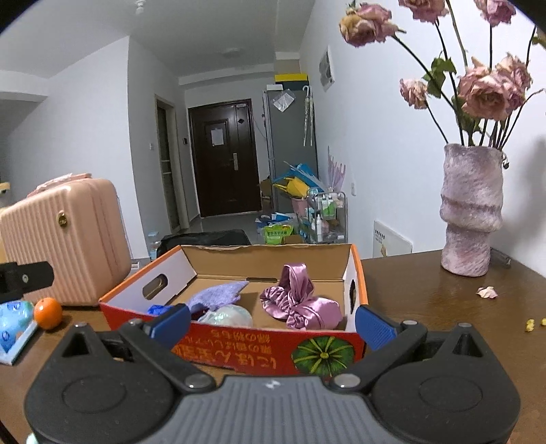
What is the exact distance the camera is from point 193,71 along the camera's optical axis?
11.398 ft

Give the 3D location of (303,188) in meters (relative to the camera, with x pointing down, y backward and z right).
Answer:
(-0.574, -2.469, 0.290)

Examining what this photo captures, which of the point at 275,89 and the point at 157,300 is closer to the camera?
the point at 157,300

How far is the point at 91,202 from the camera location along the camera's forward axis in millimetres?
357

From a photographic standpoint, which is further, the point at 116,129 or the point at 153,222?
the point at 153,222

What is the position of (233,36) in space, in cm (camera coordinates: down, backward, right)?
(-276.0, -245.8, -52.5)

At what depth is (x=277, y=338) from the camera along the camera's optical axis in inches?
8.67

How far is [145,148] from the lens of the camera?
2593mm

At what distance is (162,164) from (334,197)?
2.657 metres

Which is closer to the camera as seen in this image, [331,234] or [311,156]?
[331,234]

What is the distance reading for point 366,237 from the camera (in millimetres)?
1561

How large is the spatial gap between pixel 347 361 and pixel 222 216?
15.411 feet

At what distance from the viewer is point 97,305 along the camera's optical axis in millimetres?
402

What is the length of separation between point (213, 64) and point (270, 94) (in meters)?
1.764

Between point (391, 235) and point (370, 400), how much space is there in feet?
4.109

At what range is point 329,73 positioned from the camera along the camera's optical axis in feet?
5.515

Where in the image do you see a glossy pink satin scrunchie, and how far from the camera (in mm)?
(300, 303), 304 mm

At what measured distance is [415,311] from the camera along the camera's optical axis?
1.049 ft
